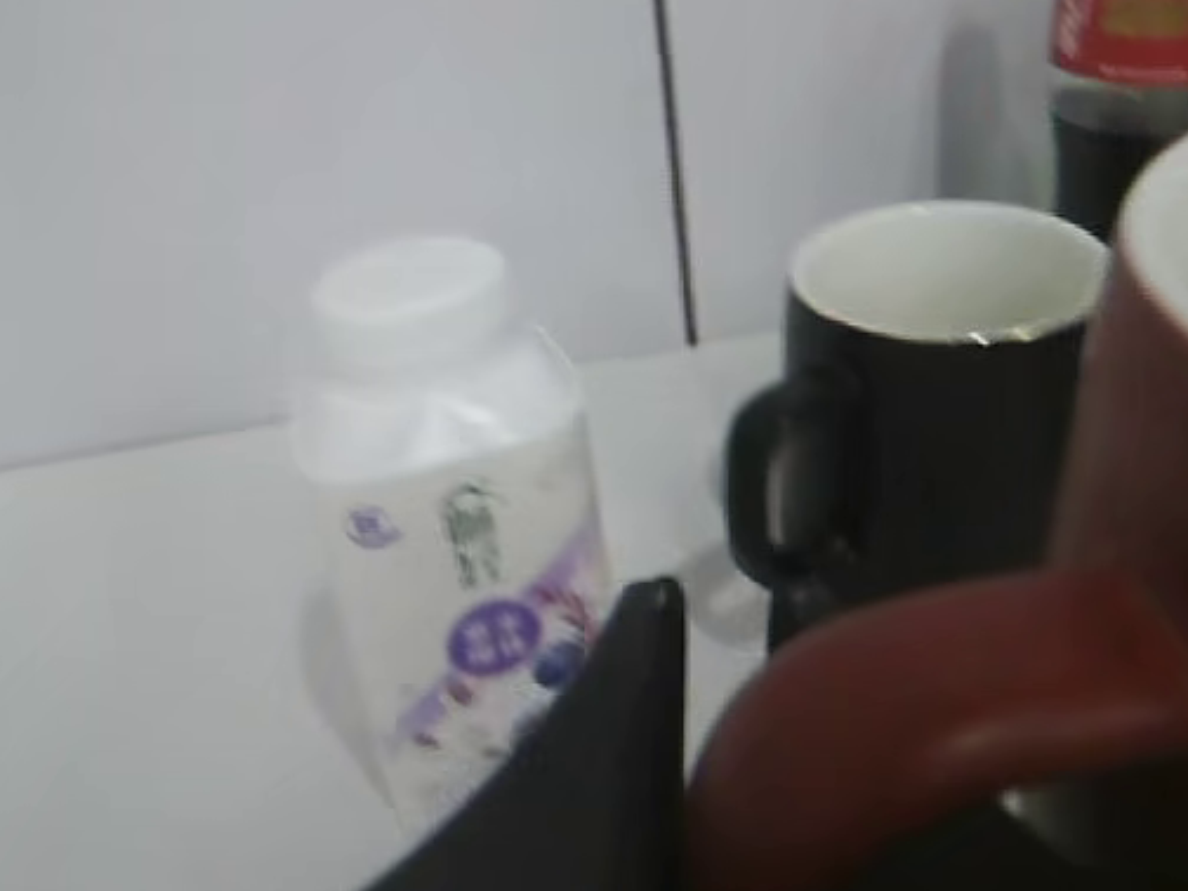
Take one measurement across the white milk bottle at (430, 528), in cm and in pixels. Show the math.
True span ≈ 5.3 cm
Edge pixels: (329, 554), (596, 486)
Span in the image = √((596 − 329)² + (554 − 486)²) = 276 px
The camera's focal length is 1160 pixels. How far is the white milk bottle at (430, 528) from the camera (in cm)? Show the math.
Distance from the camera = focal length × true span / span in the image = 1160 × 5.3 / 276 = 22.3 cm
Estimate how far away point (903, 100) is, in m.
0.426
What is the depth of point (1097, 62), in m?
0.332
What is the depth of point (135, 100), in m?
0.367
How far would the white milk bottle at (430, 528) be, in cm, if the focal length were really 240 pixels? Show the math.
Distance from the camera = focal length × true span / span in the image = 240 × 5.3 / 276 = 4.6 cm
